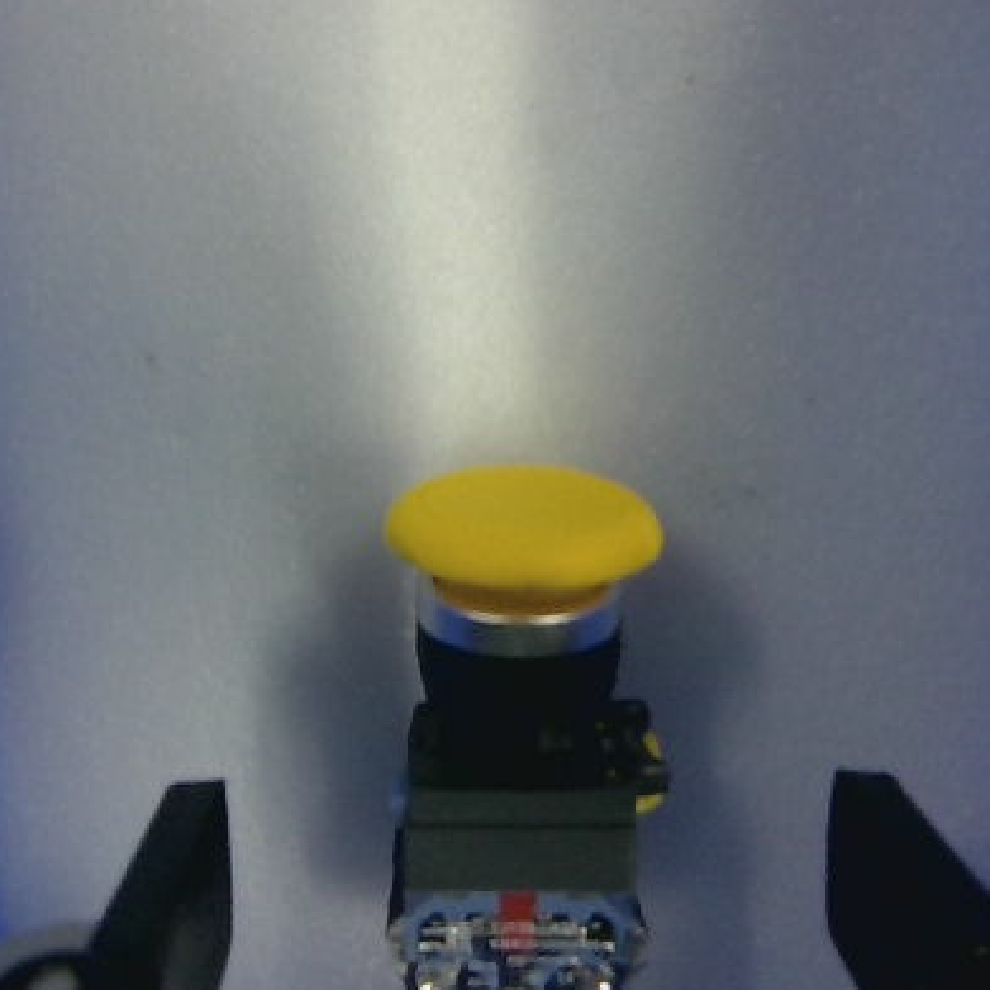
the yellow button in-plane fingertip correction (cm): right: 0.3 and up: 3.9
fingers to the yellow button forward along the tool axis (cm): 0.7
